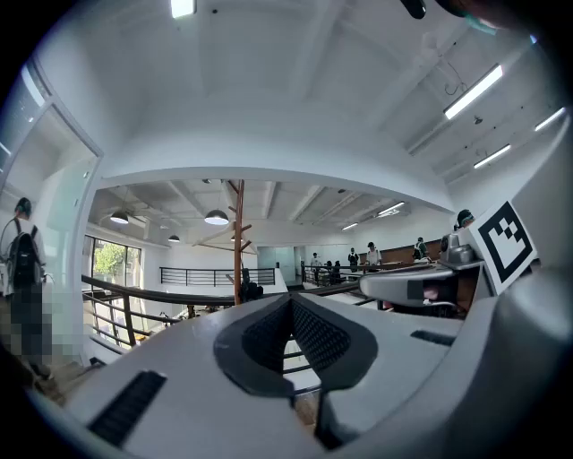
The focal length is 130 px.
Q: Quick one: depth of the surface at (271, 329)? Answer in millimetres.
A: Around 77 millimetres.
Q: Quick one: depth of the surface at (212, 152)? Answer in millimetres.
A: Around 1207 millimetres.
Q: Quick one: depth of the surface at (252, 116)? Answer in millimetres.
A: Around 1446 millimetres.
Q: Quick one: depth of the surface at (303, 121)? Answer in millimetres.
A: Around 1595 millimetres.
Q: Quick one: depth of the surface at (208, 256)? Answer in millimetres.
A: Around 5901 millimetres.
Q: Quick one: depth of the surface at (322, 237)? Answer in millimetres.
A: Around 6587 millimetres.
